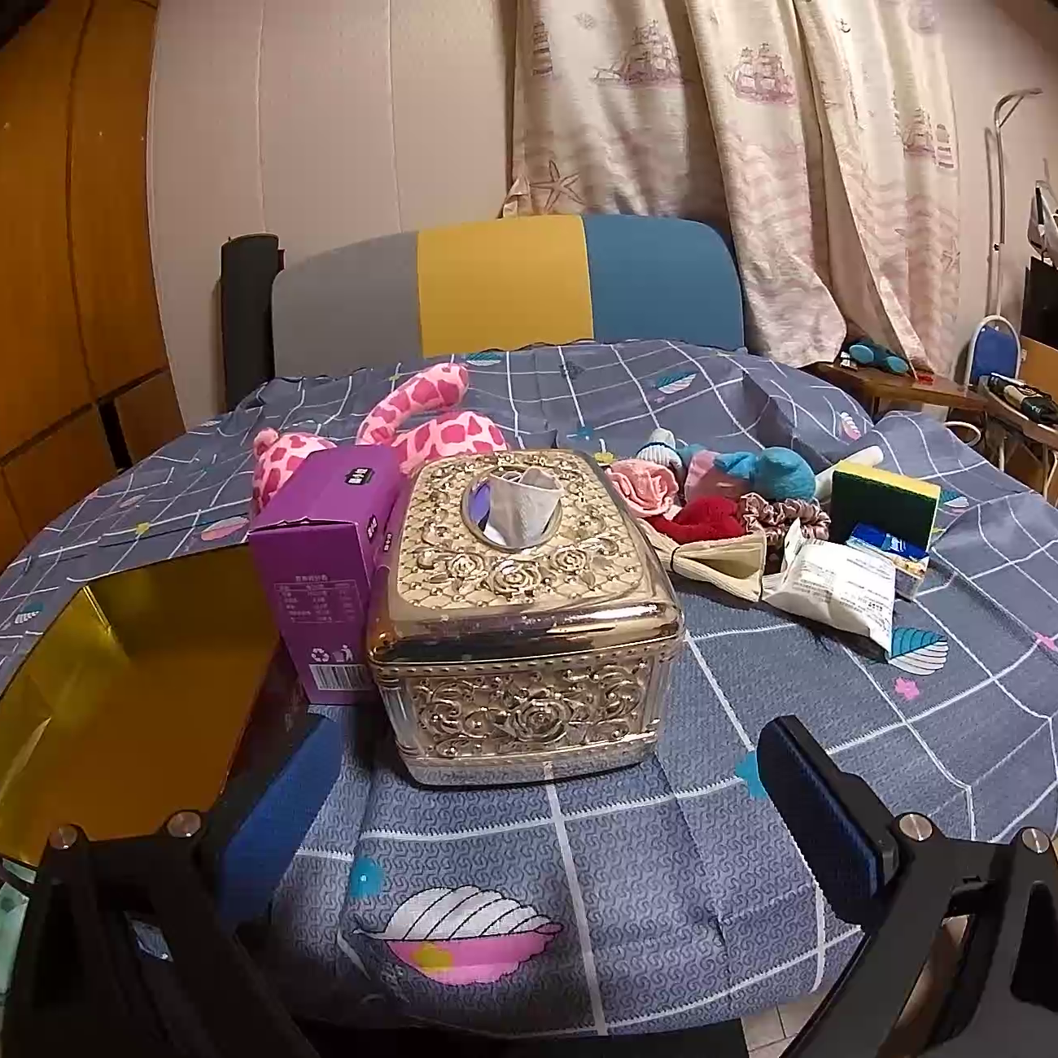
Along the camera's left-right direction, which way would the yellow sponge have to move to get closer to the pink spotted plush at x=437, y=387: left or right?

left

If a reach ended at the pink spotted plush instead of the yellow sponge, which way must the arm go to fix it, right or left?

right

